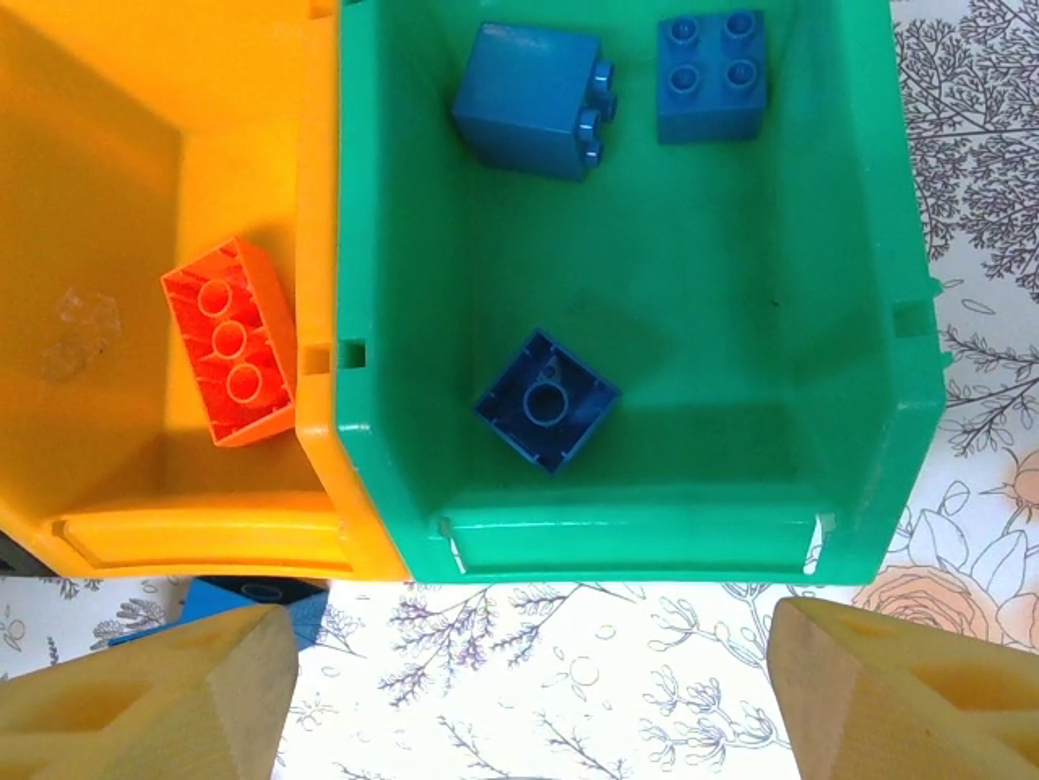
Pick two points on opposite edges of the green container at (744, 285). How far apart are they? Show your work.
Actual size ≈ 12.1 cm
Opposite edges: (338, 291), (935, 291)
Size in pixels = 935 - 338 = 597 px
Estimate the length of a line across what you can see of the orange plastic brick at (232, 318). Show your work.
Actual size ≈ 6.6 cm
Opposite edges: (211, 253), (271, 435)
Size in pixels = √((271 - 211)² + (435 - 253)²) = 192 px
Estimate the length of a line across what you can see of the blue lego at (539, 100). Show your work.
Actual size ≈ 5.1 cm
Opposite edges: (460, 87), (615, 113)
Size in pixels = √((615 - 460)² + (113 - 87)²) = 157 px
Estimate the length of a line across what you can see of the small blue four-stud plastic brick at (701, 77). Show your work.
Actual size ≈ 3.1 cm
Opposite edges: (658, 77), (765, 77)
Size in pixels = 765 - 658 = 107 px
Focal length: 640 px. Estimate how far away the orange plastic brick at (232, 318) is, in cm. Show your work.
Depth = focal length · actual size / size in pixels = 640 · 6.6 / 192 = 22.0 cm
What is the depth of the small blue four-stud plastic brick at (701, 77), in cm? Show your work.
Depth = focal length · actual size / size in pixels = 640 · 3.1 / 107 = 18.5 cm
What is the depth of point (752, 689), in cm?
18.6
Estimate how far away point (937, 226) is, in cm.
19.1
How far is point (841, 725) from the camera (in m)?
0.074
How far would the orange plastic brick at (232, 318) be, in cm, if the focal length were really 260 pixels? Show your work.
Depth = focal length · actual size / size in pixels = 260 · 6.6 / 192 = 8.9 cm
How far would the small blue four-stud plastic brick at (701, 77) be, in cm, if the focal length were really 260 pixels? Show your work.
Depth = focal length · actual size / size in pixels = 260 · 3.1 / 107 = 7.5 cm
